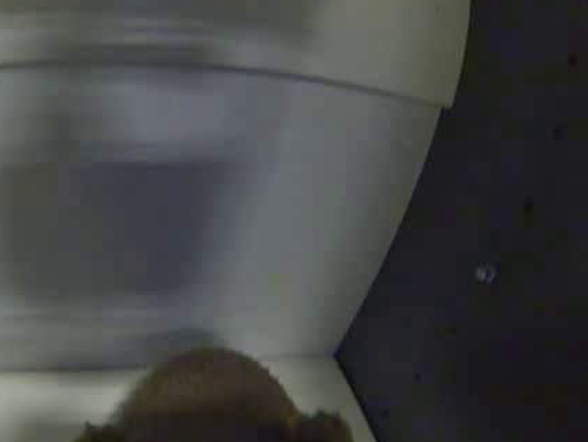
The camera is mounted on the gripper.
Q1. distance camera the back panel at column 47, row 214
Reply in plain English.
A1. The back panel at column 47, row 214 has a depth from the camera of 0.138 meters.

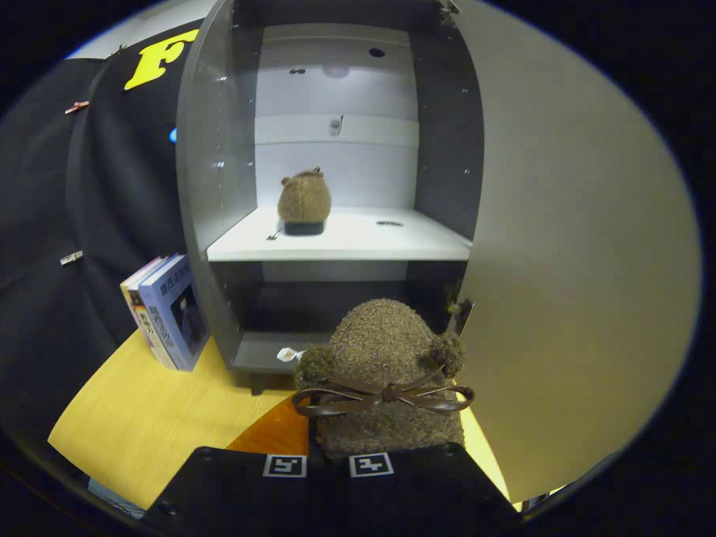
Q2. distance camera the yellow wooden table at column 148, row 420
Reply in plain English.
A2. The yellow wooden table at column 148, row 420 has a depth from the camera of 0.276 meters.

